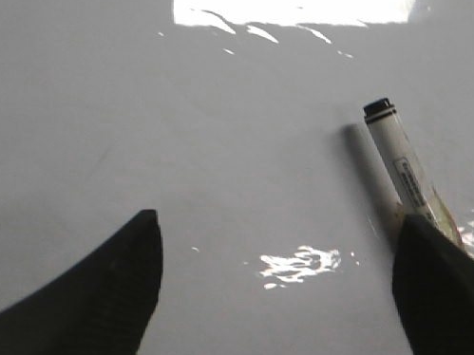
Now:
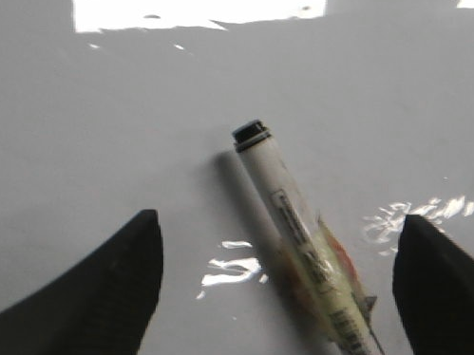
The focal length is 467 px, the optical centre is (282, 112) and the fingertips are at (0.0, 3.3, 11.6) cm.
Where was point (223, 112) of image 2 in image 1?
[351, 89]
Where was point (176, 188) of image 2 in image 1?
[312, 150]
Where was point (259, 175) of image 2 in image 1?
[385, 144]
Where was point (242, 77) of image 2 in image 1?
[370, 63]
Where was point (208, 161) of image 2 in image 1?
[338, 131]
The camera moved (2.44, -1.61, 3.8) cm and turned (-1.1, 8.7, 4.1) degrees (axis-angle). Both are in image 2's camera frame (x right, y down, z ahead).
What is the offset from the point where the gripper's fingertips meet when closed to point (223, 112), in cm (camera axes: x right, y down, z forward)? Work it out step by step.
Same point in image 1: (351, 89)
Lens distortion: small
Corrected for the turn = (351, 89) rotated by (1.1, -8.7, -4.1) degrees = (278, 78)
Shift in x = 278 - 223 = 55 px
Pixels from centre = 278 - 282 = -4 px
Depth = (focal length × move right - pixels from centre × move ahead) / shift = (467 × 2.44 - (-4) × 3.8) / 55 = (1139.48 - (-15.2)) / 55 = 1154.68 / 55 = 21.0 cm
Right of the camera = (x - centre x) × depth / focal length = (223 - 282) × 21.0 / 467 = -2.7 cm
Down from the camera = (y - centre y) × depth / focal length = (112 - 112) × 21.0 / 467 = 0.0 cm
Offset = (right, down, depth) - fingertips = (-2.7, 0.0, 21.0) - (0.0, 3.3, 11.6) = (-2.7, -3.3, 9.4) cm
Is that point where the fingertips would close? no
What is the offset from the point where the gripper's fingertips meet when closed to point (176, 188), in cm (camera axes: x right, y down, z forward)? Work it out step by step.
Same point in image 1: (312, 150)
Lens distortion: small
Corrected for the turn = (312, 150) rotated by (1.1, -8.7, -4.1) degrees = (243, 141)
Shift in x = 243 - 176 = 67 px
Pixels from centre = 243 - 282 = -39 px
Depth = (focal length × move right - pixels from centre × move ahead) / shift = (467 × 2.44 - (-39) × 3.8) / 67 = (1139.48 - (-148.2)) / 67 = 1287.68 / 67 = 19.2 cm
Right of the camera = (x - centre x) × depth / focal length = (176 - 282) × 19.2 / 467 = -4.4 cm
Down from the camera = (y - centre y) × depth / focal length = (188 - 112) × 19.2 / 467 = 3.1 cm
Offset = (right, down, depth) - fingertips = (-4.4, 3.1, 19.2) - (0.0, 3.3, 11.6) = (-4.4, -0.2, 7.6) cm
Is that point where the fingertips would close? no
